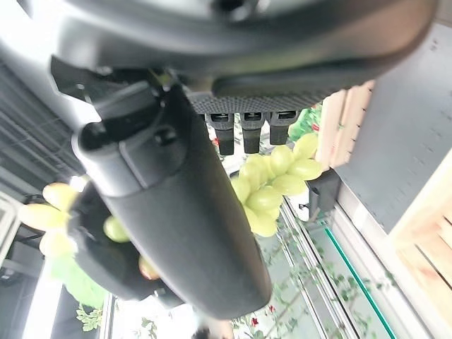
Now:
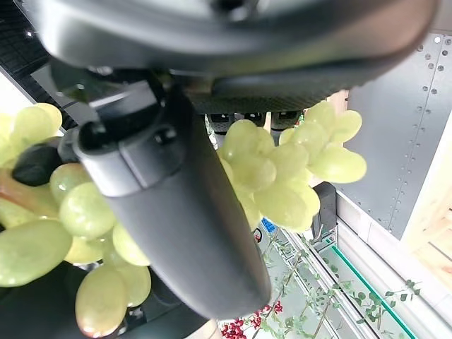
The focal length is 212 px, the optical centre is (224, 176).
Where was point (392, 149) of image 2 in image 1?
[403, 149]
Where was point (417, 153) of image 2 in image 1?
[427, 158]
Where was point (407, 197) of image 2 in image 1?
[405, 198]
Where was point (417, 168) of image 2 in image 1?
[423, 173]
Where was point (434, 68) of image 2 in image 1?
out of view
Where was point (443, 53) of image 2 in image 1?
out of view
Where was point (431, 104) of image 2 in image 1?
out of view
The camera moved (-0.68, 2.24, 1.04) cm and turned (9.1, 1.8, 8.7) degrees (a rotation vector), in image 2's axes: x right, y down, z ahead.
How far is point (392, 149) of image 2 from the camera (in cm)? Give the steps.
Same point in image 1: (403, 149)
Lens distortion: small
With the camera's turn undone = (403, 149) rotated by (-9.1, -1.8, -8.7) degrees = (386, 158)
Shift in y = 158 - 149 = 9 px, too small to triangulate
Estimated depth: about 55.6 cm
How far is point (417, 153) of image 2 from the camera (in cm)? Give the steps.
Same point in image 1: (427, 158)
Lens distortion: small
With the camera's turn undone = (427, 158) rotated by (-9.1, -1.8, -8.7) degrees = (410, 163)
Shift in y = 163 - 153 = 10 px
Pixels from centre = 163 - 176 = -13 px
Depth = (focal length * move down - pixels from centre * move ahead) / shift = (212 * 2.24 - (-13) * 1.04) / 10 = (474.88 - (-13.52)) / 10 = 488.4 / 10 = 48.8 cm
